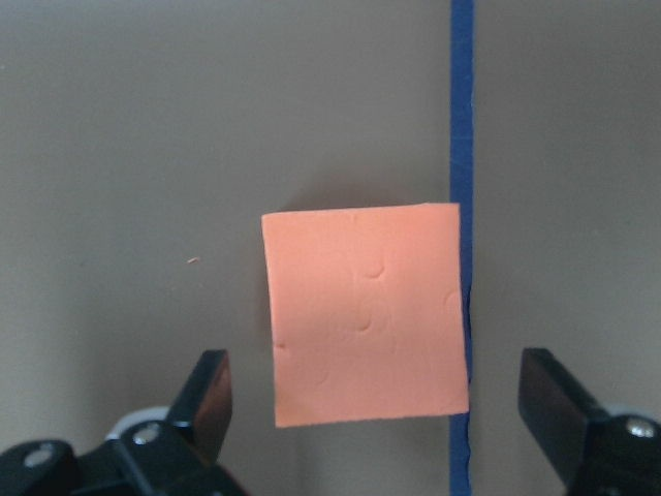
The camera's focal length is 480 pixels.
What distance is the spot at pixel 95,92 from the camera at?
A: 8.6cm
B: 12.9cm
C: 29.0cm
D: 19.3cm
D
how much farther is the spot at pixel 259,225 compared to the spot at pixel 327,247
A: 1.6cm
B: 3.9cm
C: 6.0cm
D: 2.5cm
C
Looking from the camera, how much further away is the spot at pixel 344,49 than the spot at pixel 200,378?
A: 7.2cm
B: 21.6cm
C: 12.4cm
A
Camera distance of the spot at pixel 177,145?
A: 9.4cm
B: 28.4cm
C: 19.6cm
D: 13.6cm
C
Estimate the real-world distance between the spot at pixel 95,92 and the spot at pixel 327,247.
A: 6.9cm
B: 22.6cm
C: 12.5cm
C
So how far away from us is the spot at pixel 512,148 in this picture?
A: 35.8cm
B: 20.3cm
B
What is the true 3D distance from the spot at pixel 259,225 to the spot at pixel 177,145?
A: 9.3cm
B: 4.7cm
B
